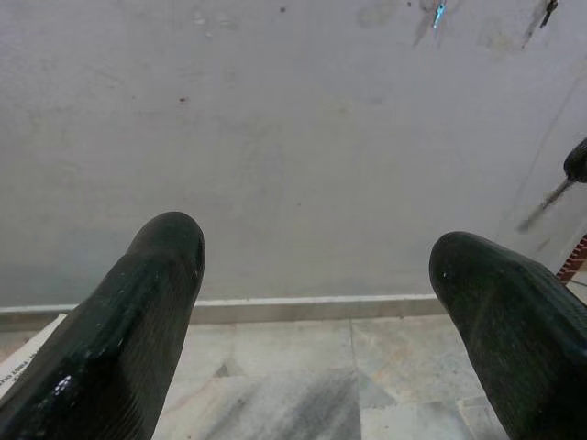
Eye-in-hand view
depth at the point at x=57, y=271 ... 94.0 centimeters.
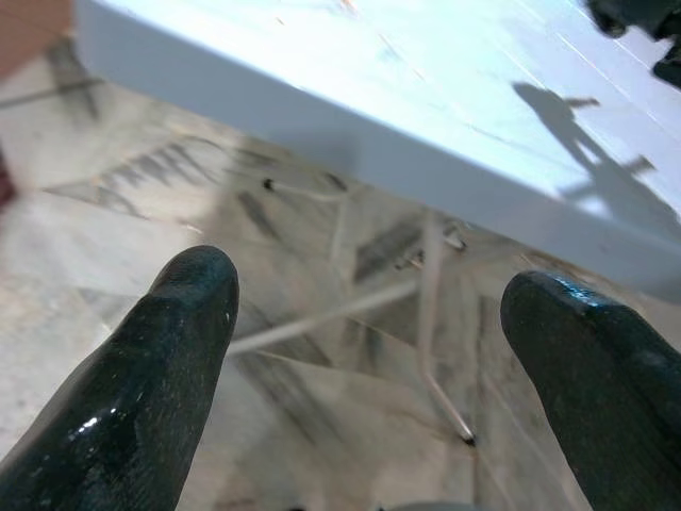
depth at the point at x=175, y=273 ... 8.5 centimeters.
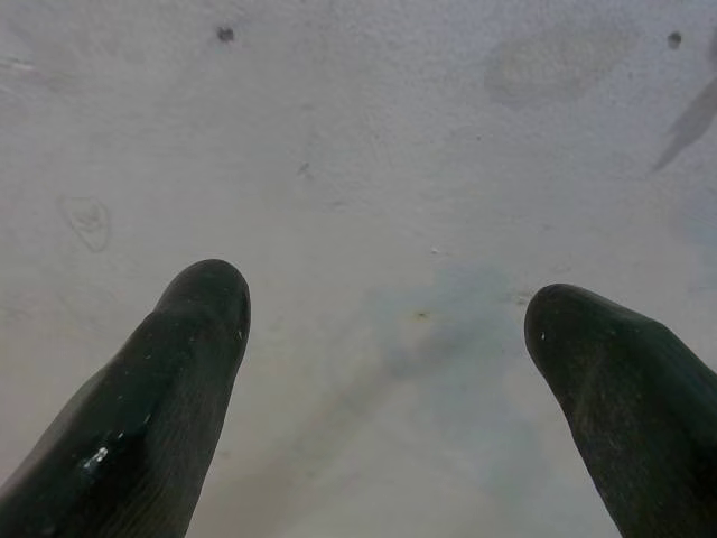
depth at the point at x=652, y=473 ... 6.4 centimeters.
